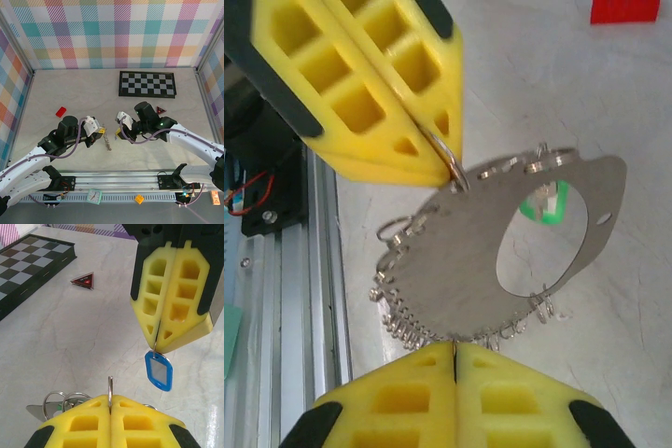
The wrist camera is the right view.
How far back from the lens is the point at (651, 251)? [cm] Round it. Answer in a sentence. The depth is 27 centimetres.
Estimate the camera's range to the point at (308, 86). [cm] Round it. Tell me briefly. Depth: 9 centimetres.
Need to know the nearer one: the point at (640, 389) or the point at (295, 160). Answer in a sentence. The point at (640, 389) is closest.
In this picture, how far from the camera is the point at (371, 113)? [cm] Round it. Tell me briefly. Roughly 10 centimetres from the viewpoint.
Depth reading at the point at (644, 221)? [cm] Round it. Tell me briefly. 28 centimetres or so.
